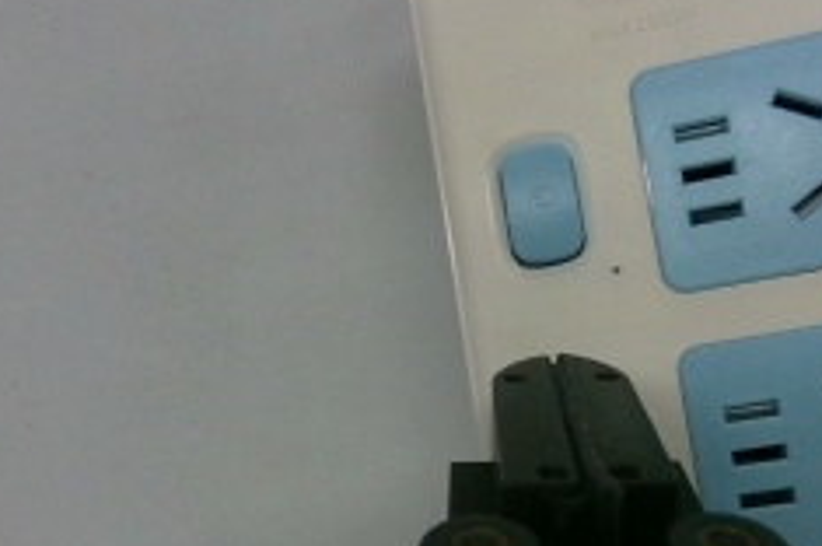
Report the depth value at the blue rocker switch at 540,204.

Maybe 11.5 centimetres.

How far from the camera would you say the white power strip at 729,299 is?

Maybe 11.1 centimetres.

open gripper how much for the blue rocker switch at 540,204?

1.1 centimetres

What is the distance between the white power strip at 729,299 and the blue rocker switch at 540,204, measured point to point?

They're about 3.1 centimetres apart.

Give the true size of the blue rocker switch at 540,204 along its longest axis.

My estimate is 1.9 centimetres.

